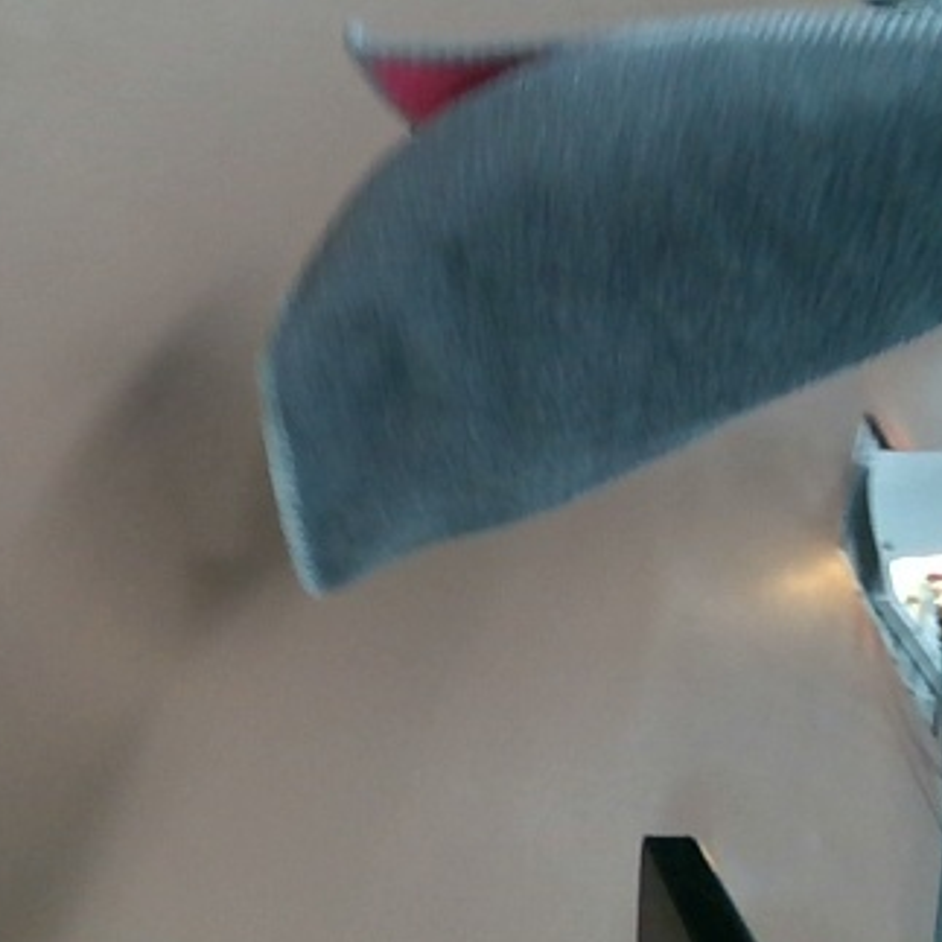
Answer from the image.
Input: Is the grey towel @ (660, 226) on the gripper's right or left side?
Output: The grey towel @ (660, 226)? right.
Input: In this picture, how far from the camera is the grey towel @ (660, 226)?
Output: 24 cm, roughly.
